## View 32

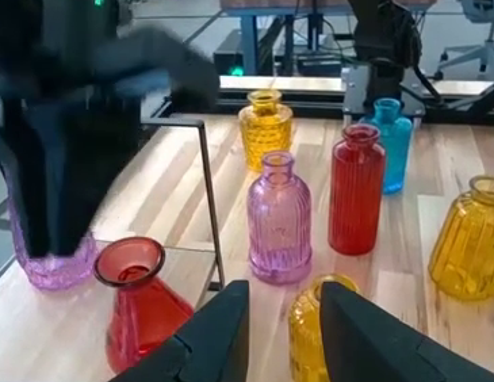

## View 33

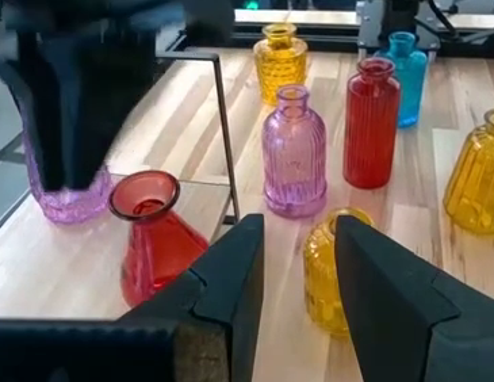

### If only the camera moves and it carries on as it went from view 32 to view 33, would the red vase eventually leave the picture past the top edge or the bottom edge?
The top edge

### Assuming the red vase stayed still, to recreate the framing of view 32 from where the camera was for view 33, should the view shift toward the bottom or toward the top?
Toward the top

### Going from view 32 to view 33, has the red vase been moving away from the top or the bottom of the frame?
The bottom

